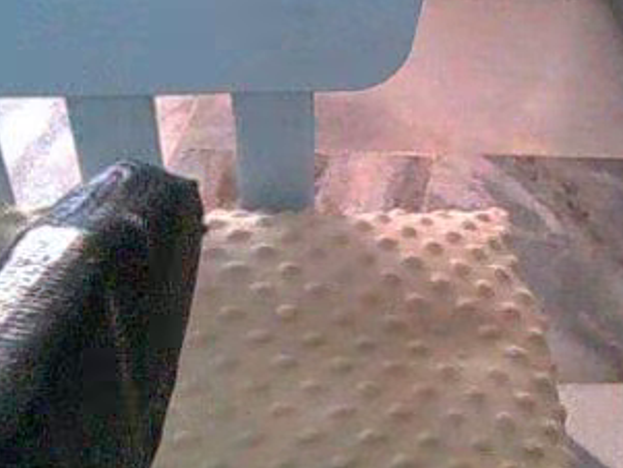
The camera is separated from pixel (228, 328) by 44.1 cm.
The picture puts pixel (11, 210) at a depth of 49.4 cm.
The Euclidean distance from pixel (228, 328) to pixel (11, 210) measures 14.9 cm.
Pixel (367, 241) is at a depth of 48.5 cm.
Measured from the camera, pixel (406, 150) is 103.1 cm away.
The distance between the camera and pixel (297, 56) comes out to 45.8 cm.
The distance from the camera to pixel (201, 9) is 43.6 cm.
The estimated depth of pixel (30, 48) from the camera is 44.8 cm.
